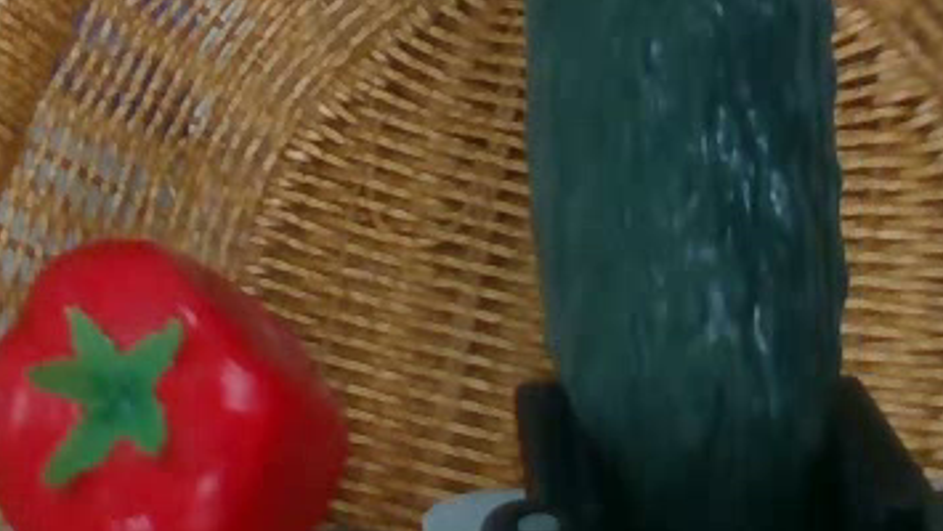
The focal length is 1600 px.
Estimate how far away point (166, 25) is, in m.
0.379
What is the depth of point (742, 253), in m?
0.166
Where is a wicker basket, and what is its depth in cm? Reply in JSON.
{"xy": [240, 46], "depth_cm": 38.9}
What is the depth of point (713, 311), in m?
0.167
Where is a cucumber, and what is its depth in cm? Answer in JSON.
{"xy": [684, 171], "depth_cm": 16.6}
